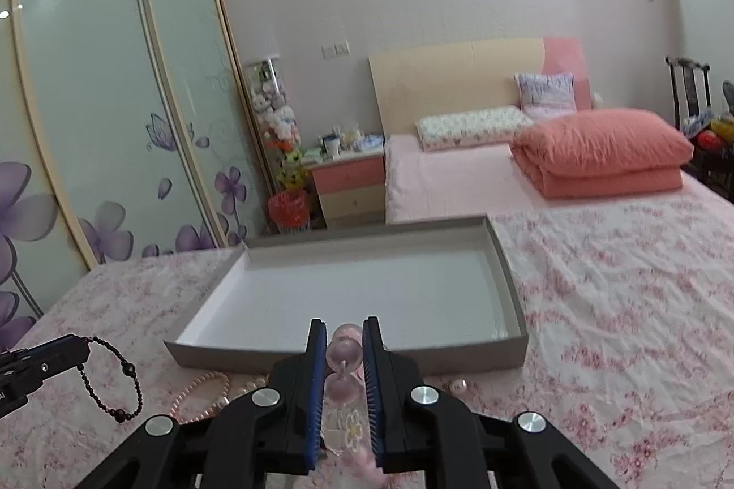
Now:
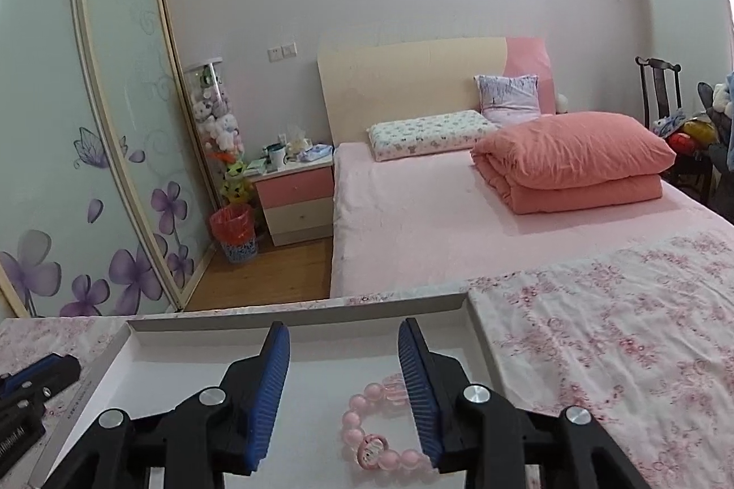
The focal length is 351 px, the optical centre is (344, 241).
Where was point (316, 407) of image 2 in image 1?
[388, 280]
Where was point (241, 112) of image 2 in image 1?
[298, 105]
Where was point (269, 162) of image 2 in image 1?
[325, 151]
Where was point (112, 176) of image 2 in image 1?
[180, 159]
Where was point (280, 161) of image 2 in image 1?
[335, 150]
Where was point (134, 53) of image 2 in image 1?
[197, 48]
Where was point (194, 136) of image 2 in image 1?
[253, 127]
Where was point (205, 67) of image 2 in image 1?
[264, 62]
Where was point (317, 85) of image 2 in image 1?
[368, 81]
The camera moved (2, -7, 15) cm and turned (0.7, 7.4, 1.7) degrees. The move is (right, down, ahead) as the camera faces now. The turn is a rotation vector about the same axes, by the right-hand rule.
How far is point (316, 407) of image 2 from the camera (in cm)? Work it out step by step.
Same point in image 1: (388, 280)
Lens distortion: too large to triangulate
Depth by eye ≈ 22.4 cm
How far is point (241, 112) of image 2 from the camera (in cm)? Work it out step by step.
Same point in image 1: (298, 105)
Lens distortion: too large to triangulate
Depth by eye ≈ 202.2 cm
